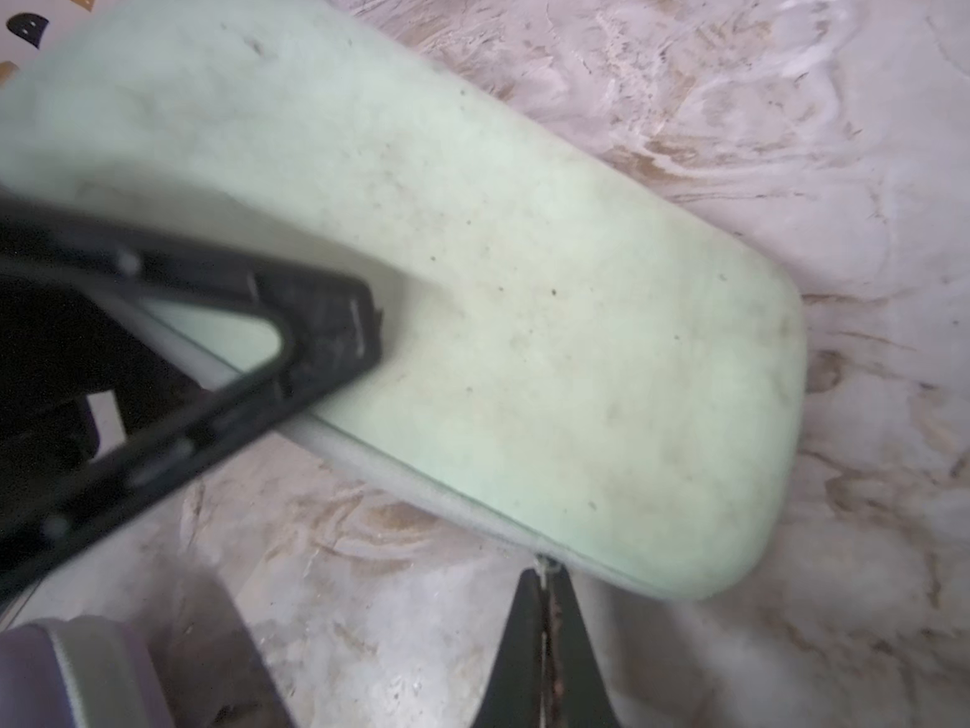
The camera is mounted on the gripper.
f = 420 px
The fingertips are 2.6 centimetres off the table.
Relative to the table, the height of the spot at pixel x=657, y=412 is 4.5 centimetres.
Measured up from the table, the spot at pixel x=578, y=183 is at 5.6 centimetres.
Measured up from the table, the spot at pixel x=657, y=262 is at 4.5 centimetres.
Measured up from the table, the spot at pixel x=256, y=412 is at 8.1 centimetres.
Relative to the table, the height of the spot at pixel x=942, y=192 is 0.0 centimetres.
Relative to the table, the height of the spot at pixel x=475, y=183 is 6.6 centimetres.
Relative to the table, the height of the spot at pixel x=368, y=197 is 7.7 centimetres.
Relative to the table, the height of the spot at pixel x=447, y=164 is 7.1 centimetres.
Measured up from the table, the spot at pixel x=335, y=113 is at 8.5 centimetres.
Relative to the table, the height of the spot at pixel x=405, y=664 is 0.0 centimetres.
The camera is 12.9 centimetres above the table.
